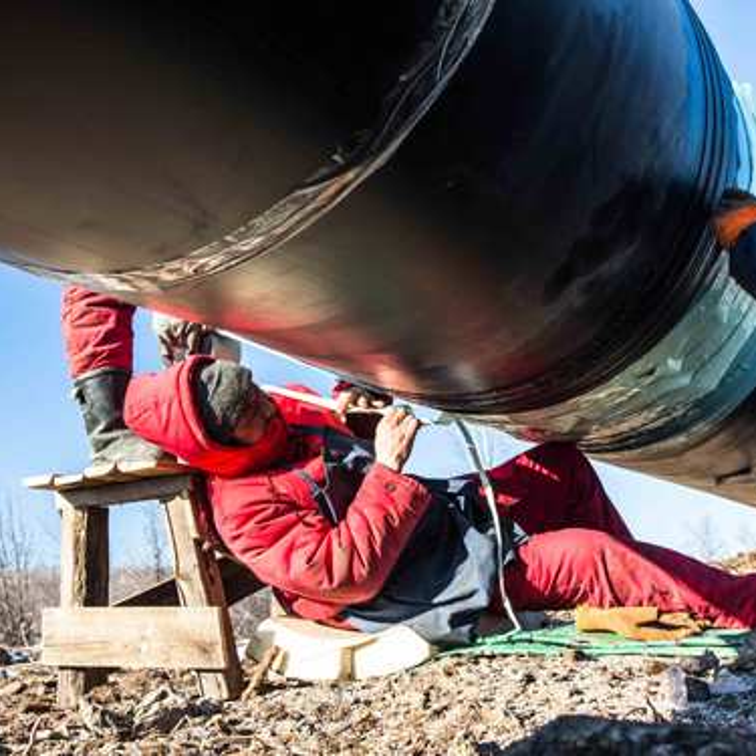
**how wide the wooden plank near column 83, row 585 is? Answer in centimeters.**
11.2 centimeters.

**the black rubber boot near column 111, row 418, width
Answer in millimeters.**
97 millimeters.

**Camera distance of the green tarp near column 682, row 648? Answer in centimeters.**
225.1 centimeters.

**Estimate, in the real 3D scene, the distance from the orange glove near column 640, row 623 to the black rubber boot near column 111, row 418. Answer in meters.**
1.416 meters.

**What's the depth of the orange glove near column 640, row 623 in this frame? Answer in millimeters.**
2426 millimeters.

